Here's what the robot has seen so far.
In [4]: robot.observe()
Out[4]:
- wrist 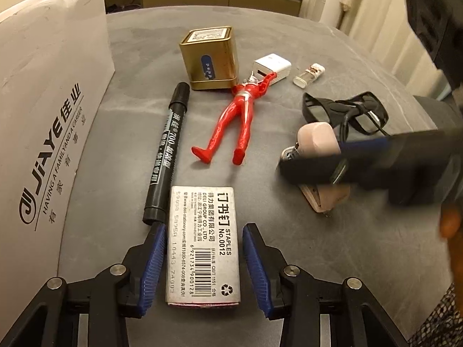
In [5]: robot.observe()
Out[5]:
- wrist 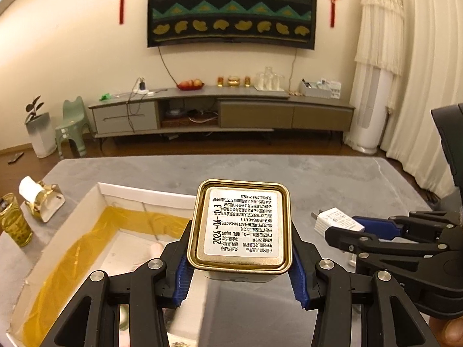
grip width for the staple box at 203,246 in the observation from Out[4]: 3.7 cm
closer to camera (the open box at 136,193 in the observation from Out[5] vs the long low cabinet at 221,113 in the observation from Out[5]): the open box
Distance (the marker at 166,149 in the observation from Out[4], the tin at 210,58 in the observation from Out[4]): 9.5 cm
